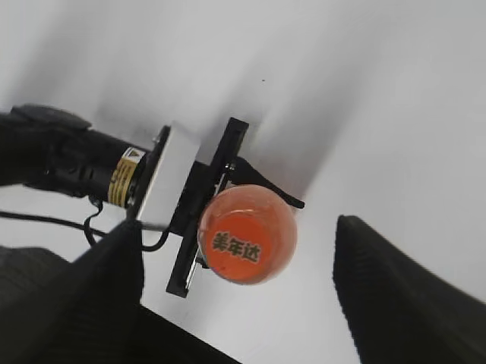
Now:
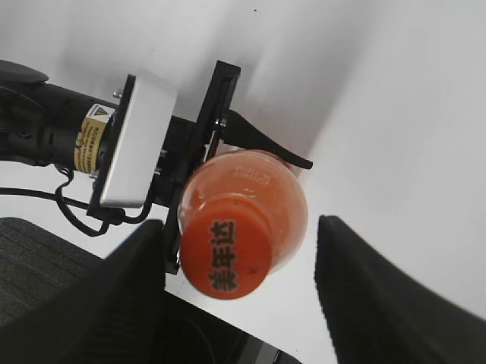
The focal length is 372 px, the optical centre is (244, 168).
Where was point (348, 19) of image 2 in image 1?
[339, 88]
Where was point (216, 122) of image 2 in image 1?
[226, 166]
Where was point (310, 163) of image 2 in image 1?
[303, 203]
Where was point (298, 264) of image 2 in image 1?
[293, 298]
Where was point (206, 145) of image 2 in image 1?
[217, 185]
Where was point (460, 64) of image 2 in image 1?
[432, 127]
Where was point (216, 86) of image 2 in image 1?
[228, 137]
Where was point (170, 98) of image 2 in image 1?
[195, 145]
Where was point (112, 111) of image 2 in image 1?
[143, 153]
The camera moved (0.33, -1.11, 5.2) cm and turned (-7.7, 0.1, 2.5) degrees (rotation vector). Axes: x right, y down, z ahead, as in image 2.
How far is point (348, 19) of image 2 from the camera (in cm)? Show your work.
Same point in image 1: (339, 88)
Lens distortion: small
With the camera's turn undone = (339, 88) rotated by (7.7, -0.1, -2.5) degrees = (337, 30)
Shift in x = 337 - 348 = -11 px
Pixels from centre = 337 - 244 = 93 px
Depth = (focal length × move right - pixels from centre × move ahead) / shift = (372 × 0.33 - 93 × 5.2) / (-11) = (122.76 - 483.6) / (-11) = -360.84 / (-11) = 32.8 cm
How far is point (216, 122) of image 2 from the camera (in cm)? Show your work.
Same point in image 1: (226, 166)
Lens distortion: small
With the camera's turn undone = (226, 166) rotated by (7.7, -0.1, -2.5) degrees = (224, 116)
Shift in x = 224 - 216 = 8 px, too small to triangulate
Estimated depth ≈ 26.3 cm
